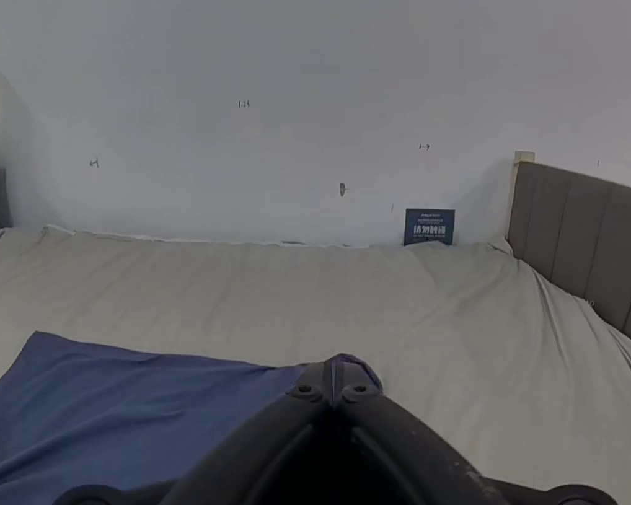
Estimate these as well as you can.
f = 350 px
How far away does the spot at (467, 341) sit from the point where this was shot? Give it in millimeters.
The depth is 588 mm.
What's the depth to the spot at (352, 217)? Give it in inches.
The spot at (352, 217) sits about 47.2 in away.
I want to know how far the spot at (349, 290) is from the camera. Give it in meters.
It's roughly 0.822 m from the lens.
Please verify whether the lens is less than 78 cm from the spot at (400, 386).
Yes.
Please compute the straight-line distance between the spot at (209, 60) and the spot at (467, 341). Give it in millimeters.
They're about 1133 mm apart.
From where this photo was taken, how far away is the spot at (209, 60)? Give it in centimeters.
Looks like 104.9 cm.
